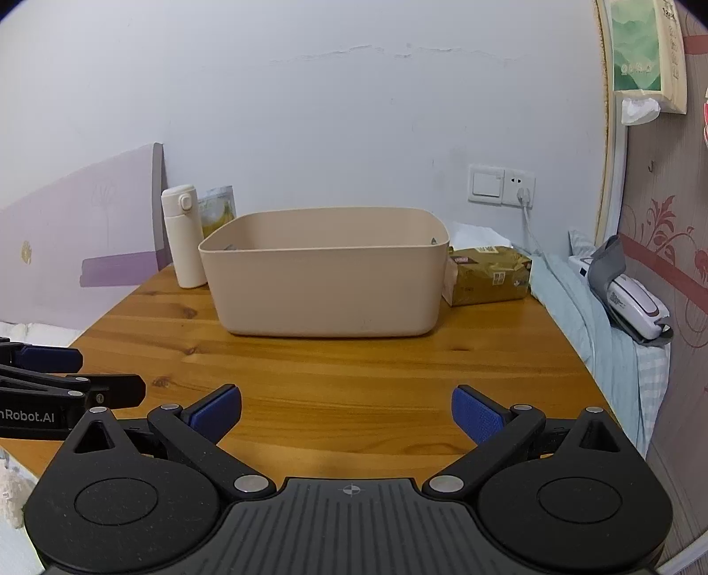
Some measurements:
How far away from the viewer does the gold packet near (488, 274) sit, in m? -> 0.433m, roughly.
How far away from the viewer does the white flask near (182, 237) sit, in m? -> 0.494m, roughly.
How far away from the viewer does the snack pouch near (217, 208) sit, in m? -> 0.597m, roughly.
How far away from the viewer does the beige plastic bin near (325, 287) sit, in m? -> 0.344m, roughly.
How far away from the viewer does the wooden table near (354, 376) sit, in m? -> 0.334m, roughly.
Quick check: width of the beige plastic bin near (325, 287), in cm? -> The beige plastic bin near (325, 287): about 26.4cm.
